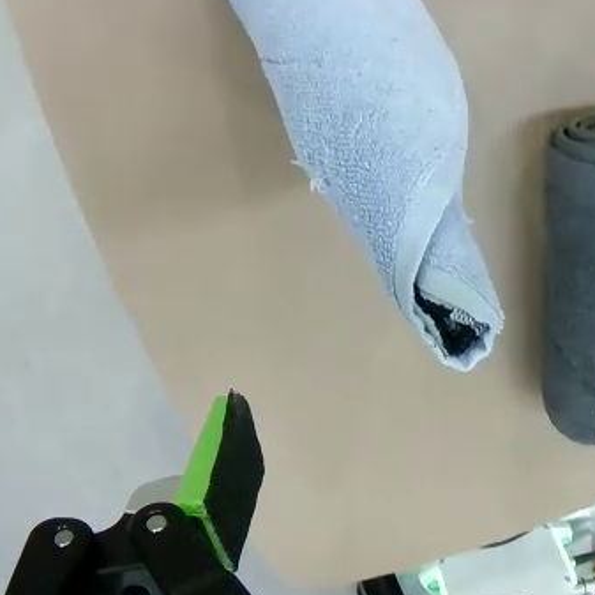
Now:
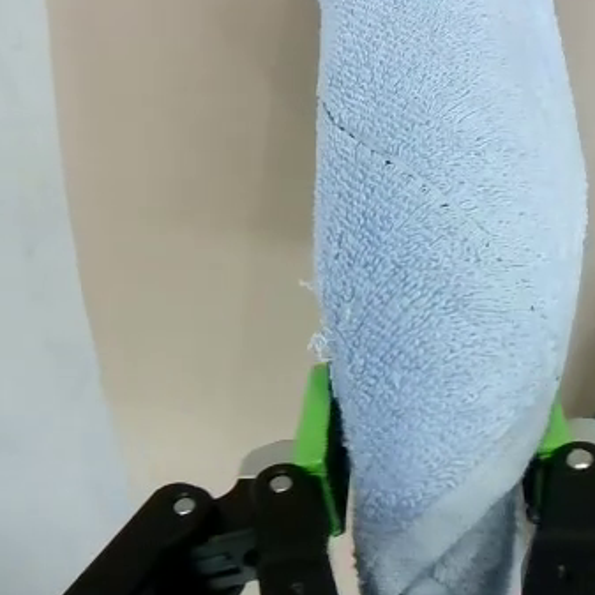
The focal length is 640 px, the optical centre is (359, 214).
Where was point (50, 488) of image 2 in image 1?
hidden
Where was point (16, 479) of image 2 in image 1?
hidden
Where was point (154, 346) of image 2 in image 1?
[189, 320]
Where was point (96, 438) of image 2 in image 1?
hidden
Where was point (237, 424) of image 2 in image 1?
[274, 364]
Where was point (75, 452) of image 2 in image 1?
hidden
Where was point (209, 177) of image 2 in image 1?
[193, 165]
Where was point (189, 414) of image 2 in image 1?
[233, 370]
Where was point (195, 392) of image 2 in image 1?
[232, 348]
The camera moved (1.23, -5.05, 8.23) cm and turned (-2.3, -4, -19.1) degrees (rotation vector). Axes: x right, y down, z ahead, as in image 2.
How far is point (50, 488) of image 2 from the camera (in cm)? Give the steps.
Match in image 1: hidden, so can't triangulate
Depth by eye ≈ 165.4 cm
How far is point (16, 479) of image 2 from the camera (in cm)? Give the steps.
Match in image 1: hidden, so can't triangulate
Depth by eye ≈ 165.6 cm
